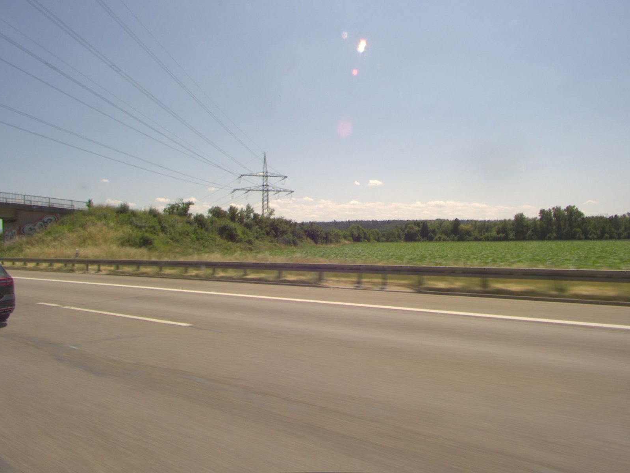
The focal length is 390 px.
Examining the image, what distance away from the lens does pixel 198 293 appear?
12.8 m

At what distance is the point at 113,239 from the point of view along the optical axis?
129ft

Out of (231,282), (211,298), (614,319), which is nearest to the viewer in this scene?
(614,319)

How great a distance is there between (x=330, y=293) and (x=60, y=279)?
14013mm

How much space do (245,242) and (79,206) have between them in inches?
964

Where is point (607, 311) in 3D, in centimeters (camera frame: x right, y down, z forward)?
(674, 166, 874)

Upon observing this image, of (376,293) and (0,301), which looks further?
(376,293)

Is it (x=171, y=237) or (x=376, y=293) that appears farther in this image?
(x=171, y=237)

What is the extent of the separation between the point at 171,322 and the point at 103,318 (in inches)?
67.8

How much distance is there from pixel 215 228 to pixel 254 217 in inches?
673

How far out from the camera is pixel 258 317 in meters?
8.41

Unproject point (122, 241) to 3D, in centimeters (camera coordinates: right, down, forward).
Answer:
(-1896, 47, 3849)

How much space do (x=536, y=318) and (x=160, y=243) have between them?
4301cm

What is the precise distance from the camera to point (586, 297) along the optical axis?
9.97 m

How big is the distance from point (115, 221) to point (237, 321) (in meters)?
44.1

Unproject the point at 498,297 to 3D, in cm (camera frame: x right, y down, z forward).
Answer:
(528, 167, 1096)

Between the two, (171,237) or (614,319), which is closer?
(614,319)

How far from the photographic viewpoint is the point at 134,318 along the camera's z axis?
8.41 meters

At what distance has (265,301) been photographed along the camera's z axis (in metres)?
10.8

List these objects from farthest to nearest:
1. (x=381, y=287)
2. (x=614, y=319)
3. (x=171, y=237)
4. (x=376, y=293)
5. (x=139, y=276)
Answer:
1. (x=171, y=237)
2. (x=139, y=276)
3. (x=381, y=287)
4. (x=376, y=293)
5. (x=614, y=319)

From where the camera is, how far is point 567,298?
33.3 feet

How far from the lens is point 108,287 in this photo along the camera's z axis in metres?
15.0

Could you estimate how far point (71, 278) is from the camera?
19.0m
